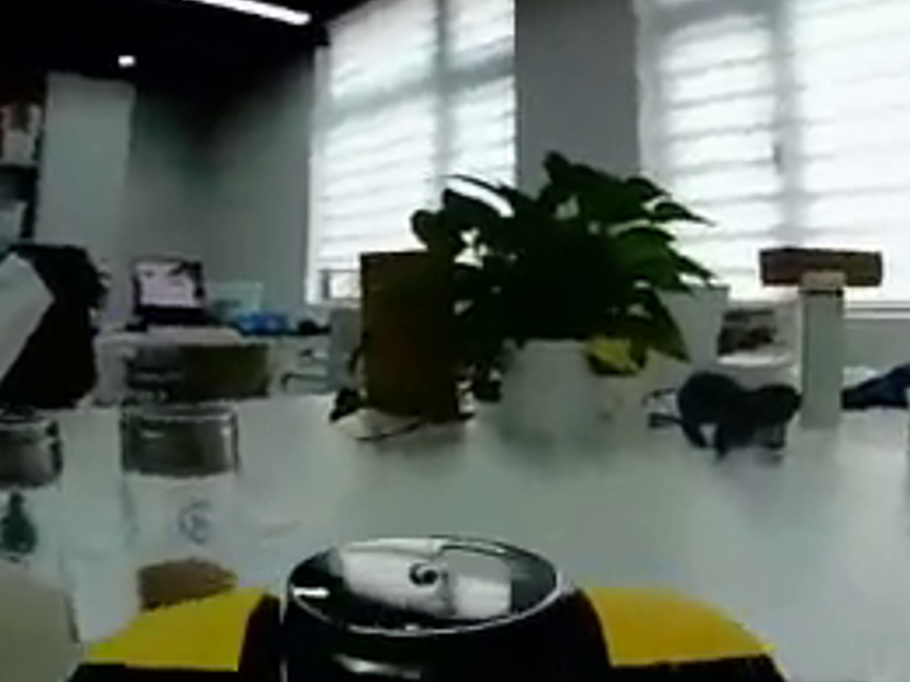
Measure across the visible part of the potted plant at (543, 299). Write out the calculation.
True size ≈ 29.3 cm
Edges: (457, 330), (678, 252)
Size in the image = √((678 - 457)² + (330 - 252)²) = 234 px
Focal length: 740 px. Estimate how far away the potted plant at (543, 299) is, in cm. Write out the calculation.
Distance from the camera = focal length · true size / size in the image = 740 · 29.3 / 234 = 92.7 cm
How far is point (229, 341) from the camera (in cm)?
308.4
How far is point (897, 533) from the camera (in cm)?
44.8
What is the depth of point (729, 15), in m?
2.41
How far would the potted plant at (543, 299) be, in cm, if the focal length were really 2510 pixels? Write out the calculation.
Distance from the camera = focal length · true size / size in the image = 2510 · 29.3 / 234 = 314.3 cm
